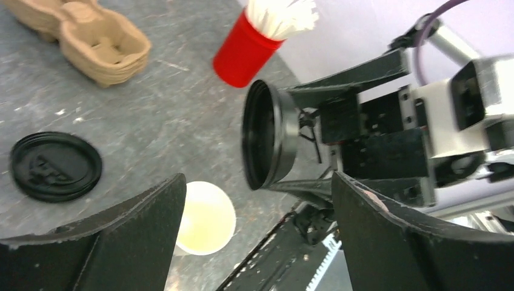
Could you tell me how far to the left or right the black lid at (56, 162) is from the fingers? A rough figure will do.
10 in to the left
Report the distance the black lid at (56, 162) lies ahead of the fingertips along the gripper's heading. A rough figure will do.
Approx. 4 in
